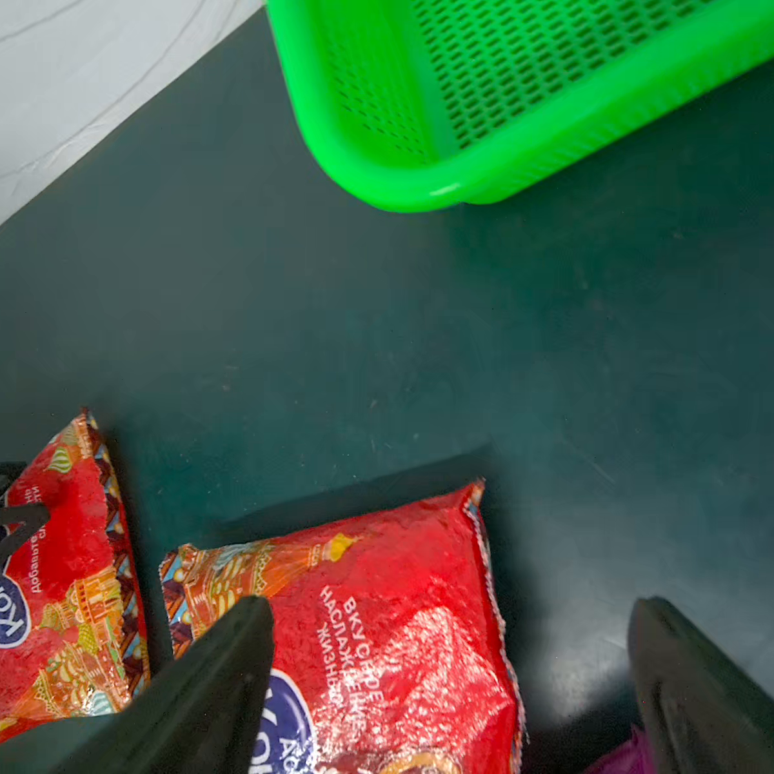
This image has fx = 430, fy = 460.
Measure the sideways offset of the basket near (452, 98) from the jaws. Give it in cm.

Right: 0.7cm.

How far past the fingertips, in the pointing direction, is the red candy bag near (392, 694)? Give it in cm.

6.7cm.

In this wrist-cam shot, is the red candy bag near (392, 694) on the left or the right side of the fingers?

Left.

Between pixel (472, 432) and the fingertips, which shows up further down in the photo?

The fingertips.

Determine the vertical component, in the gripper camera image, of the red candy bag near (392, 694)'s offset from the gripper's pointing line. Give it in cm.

Down: 14.4cm.

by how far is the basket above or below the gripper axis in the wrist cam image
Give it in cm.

Up: 11.4cm.

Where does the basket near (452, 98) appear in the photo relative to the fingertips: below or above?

Above.

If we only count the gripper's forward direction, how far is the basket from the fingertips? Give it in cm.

25.8cm.

